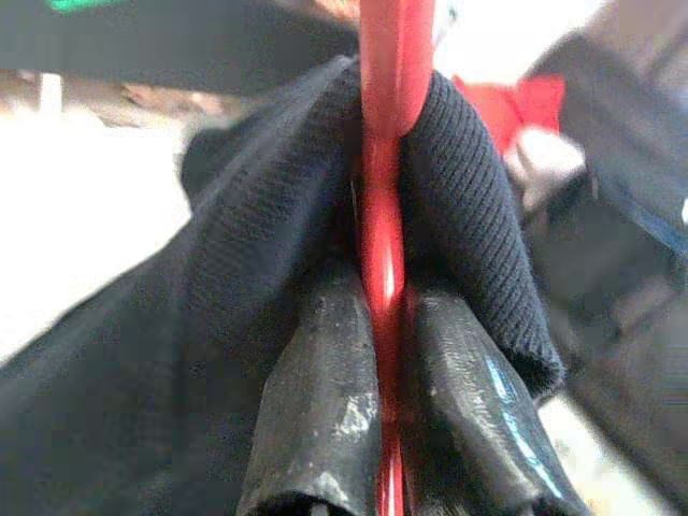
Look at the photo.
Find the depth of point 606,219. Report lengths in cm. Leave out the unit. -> 86.3
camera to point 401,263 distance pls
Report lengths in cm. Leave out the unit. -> 7.9
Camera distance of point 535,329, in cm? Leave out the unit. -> 7.7
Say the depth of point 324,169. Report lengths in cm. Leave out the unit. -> 7.5
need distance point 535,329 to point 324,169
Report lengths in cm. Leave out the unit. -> 4.7
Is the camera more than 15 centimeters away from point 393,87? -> no
